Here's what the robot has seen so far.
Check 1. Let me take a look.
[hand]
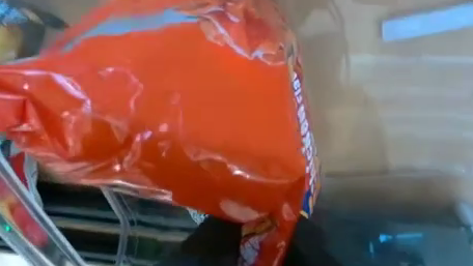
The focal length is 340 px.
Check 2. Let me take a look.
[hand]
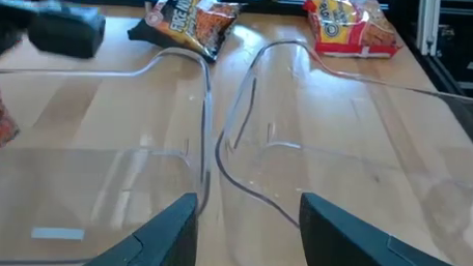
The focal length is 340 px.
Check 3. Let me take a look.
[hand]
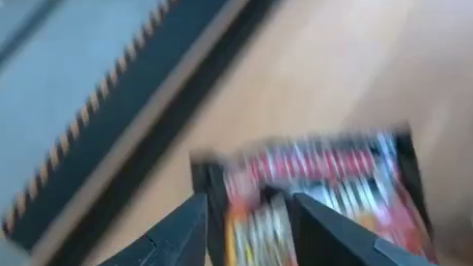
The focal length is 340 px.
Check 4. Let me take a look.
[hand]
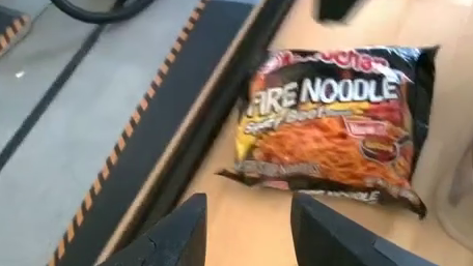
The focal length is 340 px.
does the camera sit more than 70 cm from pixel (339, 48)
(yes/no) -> no
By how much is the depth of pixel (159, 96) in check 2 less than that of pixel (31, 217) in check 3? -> 61.7 cm
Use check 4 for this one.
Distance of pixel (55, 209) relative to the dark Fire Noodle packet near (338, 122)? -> roughly 122.9 cm
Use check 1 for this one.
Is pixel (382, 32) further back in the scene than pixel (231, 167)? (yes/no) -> yes
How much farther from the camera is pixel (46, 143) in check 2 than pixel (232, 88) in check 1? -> 25.1 cm
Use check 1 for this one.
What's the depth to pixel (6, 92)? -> roughly 5.9 cm
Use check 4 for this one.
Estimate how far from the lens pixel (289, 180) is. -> roughly 23.6 cm
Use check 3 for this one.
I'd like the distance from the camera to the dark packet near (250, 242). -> roughly 18.6 cm
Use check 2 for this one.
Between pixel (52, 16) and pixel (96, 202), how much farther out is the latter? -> roughly 9.1 cm
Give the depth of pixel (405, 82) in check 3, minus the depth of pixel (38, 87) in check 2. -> -12.4 cm
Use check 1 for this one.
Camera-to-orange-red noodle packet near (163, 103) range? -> roughly 6.6 cm
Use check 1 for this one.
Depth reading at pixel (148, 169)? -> roughly 6.5 cm
